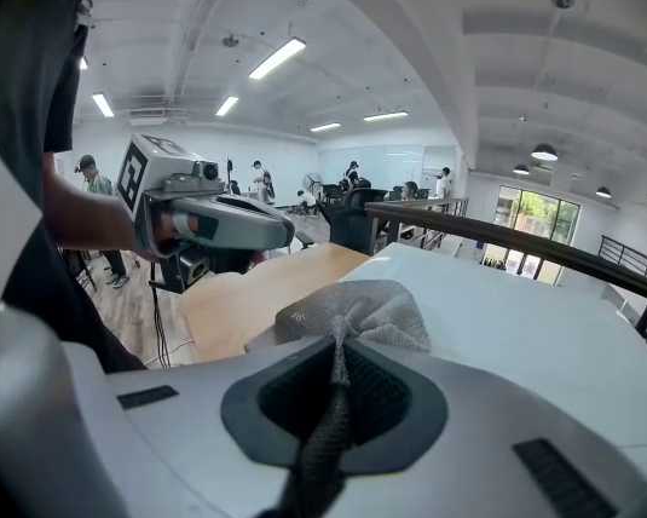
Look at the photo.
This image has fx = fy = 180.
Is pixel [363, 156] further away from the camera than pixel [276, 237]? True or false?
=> true
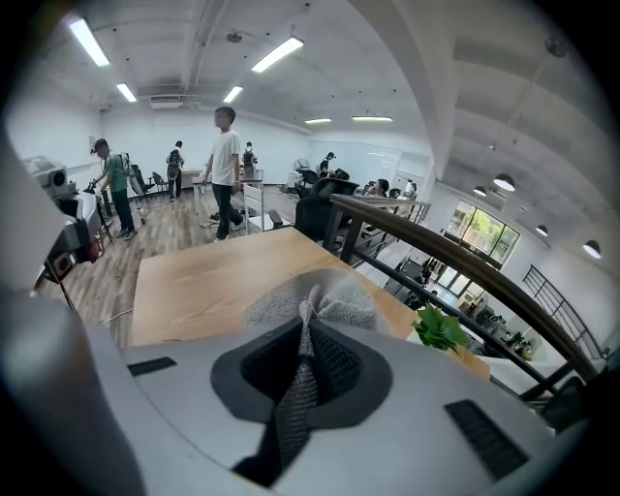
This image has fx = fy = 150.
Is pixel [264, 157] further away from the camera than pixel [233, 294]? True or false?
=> true
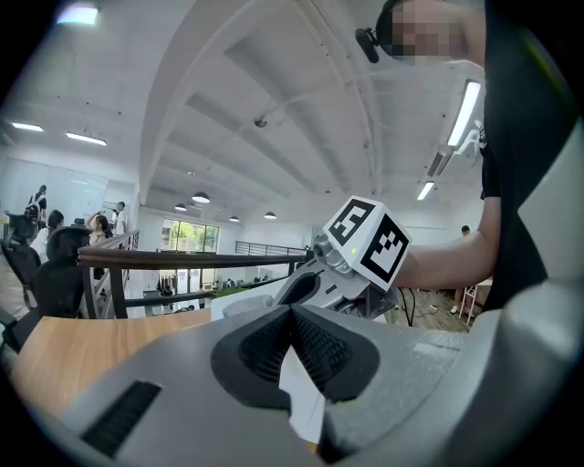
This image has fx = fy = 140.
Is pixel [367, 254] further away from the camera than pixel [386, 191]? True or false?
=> false
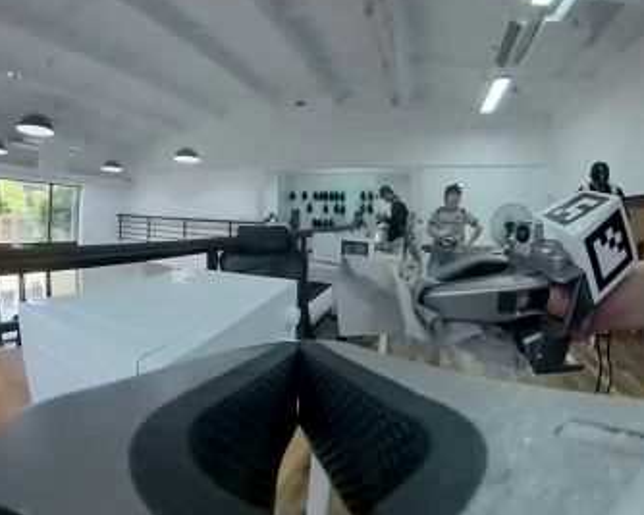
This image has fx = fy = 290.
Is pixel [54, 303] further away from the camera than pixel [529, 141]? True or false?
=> false
